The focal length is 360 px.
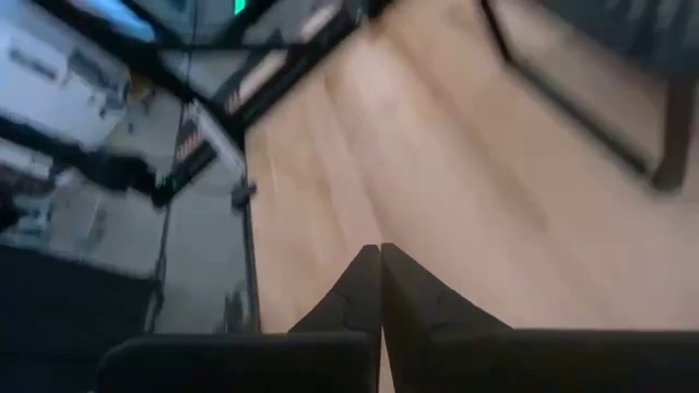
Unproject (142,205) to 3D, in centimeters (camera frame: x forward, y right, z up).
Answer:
(311.5, -180.2, -5.7)

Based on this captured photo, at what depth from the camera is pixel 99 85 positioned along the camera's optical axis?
3.797 m

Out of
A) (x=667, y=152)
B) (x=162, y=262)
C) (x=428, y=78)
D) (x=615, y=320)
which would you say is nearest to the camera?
(x=667, y=152)

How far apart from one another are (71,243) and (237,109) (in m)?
3.772

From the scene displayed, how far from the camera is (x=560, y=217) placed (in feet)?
0.929

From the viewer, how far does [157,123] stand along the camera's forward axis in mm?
3638

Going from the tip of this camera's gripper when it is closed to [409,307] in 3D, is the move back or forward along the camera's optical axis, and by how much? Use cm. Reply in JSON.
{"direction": "back", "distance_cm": 3.7}

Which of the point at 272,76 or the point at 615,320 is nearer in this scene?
the point at 615,320

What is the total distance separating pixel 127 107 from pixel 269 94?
4163 millimetres

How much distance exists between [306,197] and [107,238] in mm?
3571

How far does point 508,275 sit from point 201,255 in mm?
2137

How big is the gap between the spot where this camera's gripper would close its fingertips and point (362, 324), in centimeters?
5.0

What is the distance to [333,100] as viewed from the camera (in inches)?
21.84

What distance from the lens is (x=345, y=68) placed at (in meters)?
0.576

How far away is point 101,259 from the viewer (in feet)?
10.351

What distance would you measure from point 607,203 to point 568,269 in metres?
0.059

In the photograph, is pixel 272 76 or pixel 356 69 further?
pixel 272 76

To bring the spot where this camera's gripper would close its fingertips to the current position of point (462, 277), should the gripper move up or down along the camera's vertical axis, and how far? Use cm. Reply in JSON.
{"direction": "down", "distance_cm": 5.0}

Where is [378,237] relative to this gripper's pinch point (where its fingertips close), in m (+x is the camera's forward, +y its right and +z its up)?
(0.277, 0.023, -0.023)

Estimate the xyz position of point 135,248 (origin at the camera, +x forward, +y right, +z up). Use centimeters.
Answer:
(279.1, -166.8, -38.7)

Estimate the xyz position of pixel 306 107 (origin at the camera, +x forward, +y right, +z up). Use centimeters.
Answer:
(59.8, -6.9, 15.4)

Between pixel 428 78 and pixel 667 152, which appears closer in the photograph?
pixel 667 152

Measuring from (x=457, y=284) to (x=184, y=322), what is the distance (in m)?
2.019

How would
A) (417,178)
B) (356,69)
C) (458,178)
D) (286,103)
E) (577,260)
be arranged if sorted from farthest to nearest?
1. (286,103)
2. (356,69)
3. (417,178)
4. (458,178)
5. (577,260)

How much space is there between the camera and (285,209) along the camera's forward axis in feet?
1.677

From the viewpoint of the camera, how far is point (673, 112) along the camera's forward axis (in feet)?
0.588

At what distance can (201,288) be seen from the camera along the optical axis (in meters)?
1.995
